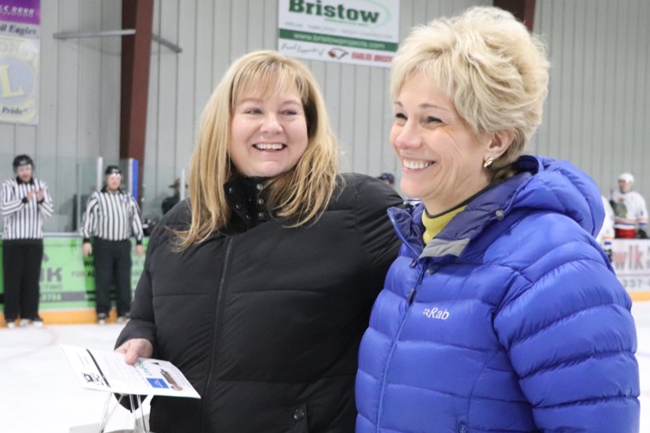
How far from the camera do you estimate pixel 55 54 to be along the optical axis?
9728mm

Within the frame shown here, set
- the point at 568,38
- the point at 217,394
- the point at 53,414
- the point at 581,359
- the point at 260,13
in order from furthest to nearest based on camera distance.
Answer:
1. the point at 568,38
2. the point at 260,13
3. the point at 53,414
4. the point at 217,394
5. the point at 581,359

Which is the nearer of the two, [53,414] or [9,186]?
[53,414]

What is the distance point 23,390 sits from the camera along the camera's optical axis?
456 centimetres

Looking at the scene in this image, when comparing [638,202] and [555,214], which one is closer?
[555,214]

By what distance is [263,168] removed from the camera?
1.50 meters

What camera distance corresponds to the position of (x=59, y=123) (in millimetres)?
9808

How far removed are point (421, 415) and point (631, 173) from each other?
48.8ft

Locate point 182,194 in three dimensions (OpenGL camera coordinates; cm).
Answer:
(-174, 27, -911)

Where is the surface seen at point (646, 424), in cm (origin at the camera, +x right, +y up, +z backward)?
(172, -112, -409)

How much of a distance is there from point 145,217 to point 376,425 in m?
7.85

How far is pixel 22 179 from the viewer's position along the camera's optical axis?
7.32 meters

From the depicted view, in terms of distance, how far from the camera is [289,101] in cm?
153

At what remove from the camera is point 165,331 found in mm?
1510

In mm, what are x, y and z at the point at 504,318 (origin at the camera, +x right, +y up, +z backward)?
(233, -132, -983)

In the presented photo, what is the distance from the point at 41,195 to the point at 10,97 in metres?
2.62

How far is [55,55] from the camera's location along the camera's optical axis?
973 cm

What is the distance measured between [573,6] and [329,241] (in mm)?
13888

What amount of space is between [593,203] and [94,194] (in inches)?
283

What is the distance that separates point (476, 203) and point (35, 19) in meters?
9.63

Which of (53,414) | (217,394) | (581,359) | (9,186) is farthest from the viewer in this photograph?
(9,186)

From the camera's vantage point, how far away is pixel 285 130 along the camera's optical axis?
59.1 inches
